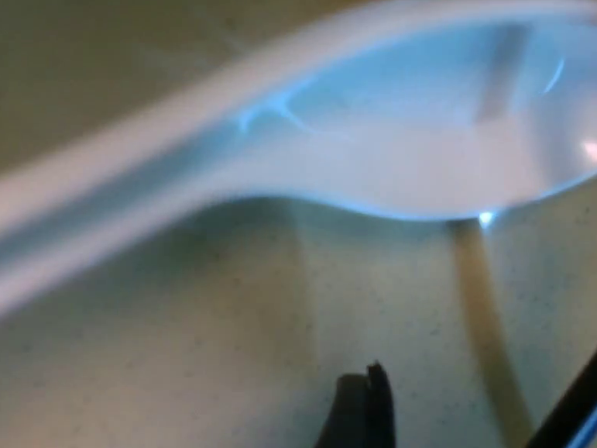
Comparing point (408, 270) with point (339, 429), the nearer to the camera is point (339, 429).
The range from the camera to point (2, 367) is 11.6 centimeters.
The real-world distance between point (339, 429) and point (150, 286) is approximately 4.5 centimeters.
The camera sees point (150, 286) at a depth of 12.2 centimeters.
